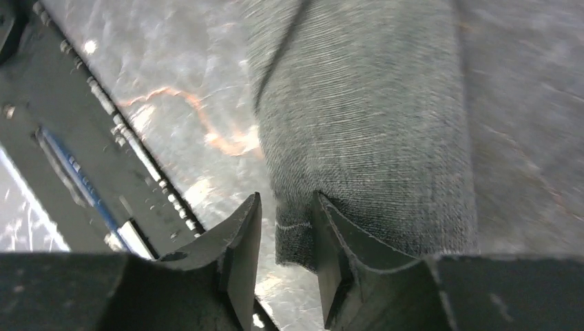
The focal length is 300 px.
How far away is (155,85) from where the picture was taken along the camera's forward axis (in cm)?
18.4

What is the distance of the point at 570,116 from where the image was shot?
11.5cm

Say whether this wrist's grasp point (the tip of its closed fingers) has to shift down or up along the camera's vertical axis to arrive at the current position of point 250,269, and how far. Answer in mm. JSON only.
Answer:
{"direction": "down", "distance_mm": 23}

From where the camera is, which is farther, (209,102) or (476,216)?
(209,102)

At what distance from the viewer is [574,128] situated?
0.378 feet

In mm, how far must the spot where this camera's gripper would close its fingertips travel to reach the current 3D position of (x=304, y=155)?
24

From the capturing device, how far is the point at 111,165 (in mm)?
208

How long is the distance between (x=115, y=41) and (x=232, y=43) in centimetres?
8.7

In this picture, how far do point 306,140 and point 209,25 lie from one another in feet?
0.280

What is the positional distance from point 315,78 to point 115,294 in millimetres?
128

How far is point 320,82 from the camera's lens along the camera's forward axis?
14.3 cm

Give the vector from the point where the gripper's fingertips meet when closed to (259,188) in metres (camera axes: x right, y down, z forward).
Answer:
(-0.016, -0.004, 0.020)

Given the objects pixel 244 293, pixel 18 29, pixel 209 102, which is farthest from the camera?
pixel 18 29

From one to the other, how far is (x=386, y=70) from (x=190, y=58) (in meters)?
0.110

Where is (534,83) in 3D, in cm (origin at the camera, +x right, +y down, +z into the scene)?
(9.7, -3.3, 11.7)

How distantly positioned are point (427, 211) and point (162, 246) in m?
0.169

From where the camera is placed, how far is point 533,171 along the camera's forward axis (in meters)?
0.122

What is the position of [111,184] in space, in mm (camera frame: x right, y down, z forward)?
(-127, 13, 211)

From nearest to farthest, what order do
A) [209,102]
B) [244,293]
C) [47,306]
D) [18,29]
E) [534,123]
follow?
[47,306] < [244,293] < [534,123] < [209,102] < [18,29]

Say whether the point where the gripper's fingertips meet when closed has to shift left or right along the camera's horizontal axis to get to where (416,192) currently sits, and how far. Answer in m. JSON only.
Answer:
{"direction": "right", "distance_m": 0.057}

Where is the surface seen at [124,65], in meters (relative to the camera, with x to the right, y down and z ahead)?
(-0.106, -0.065, 0.190)

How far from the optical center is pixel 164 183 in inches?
7.63

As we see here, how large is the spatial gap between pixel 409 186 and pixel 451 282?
0.106m

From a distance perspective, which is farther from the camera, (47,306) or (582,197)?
(582,197)

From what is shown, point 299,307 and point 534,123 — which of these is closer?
point 534,123

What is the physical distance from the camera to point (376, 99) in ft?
0.441

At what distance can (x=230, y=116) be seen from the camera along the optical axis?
6.64 inches
